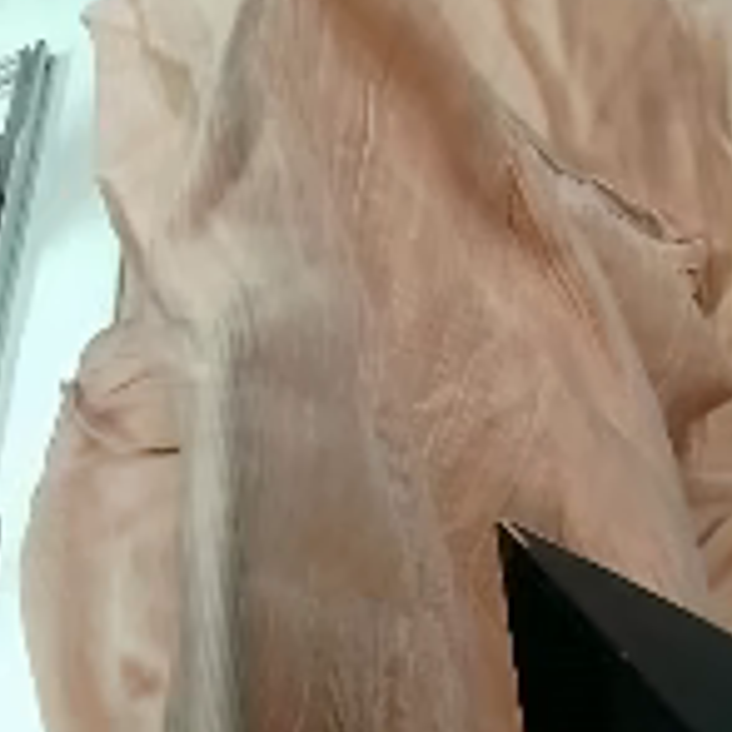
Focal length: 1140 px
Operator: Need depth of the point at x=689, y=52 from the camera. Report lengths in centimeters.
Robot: 51.4
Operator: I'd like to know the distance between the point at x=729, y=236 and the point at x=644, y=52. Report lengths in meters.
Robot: 0.103
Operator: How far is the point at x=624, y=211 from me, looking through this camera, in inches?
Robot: 19.6
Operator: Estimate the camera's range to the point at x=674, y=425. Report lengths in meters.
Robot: 0.419
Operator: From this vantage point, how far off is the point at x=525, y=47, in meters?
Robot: 0.572
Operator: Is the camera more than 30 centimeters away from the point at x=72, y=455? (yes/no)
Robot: Yes.
